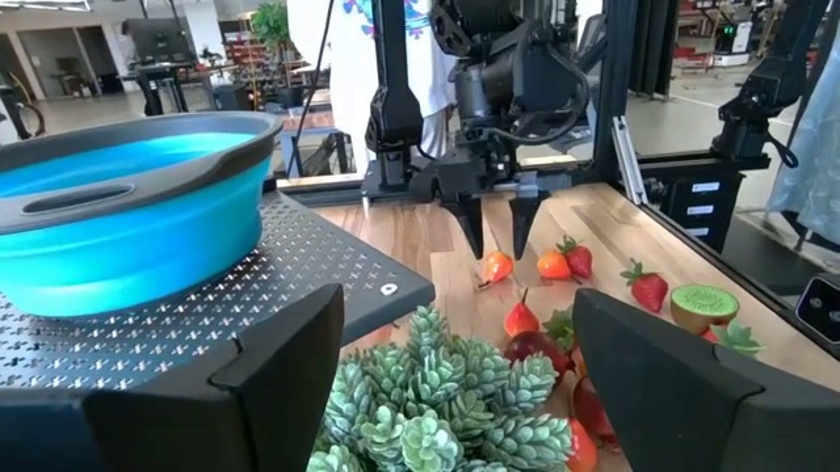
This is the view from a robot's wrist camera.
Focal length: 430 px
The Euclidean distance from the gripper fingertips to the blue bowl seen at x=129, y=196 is 15 cm.
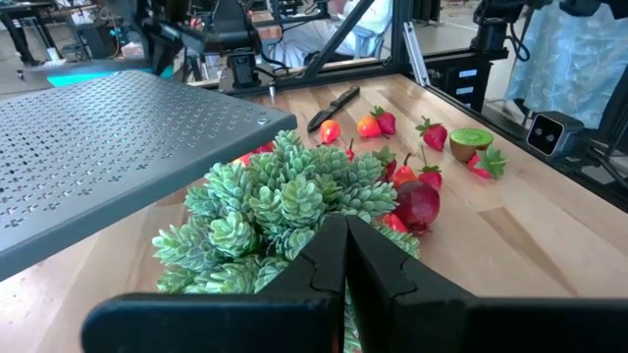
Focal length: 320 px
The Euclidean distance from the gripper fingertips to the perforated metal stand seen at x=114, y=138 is 22 cm.
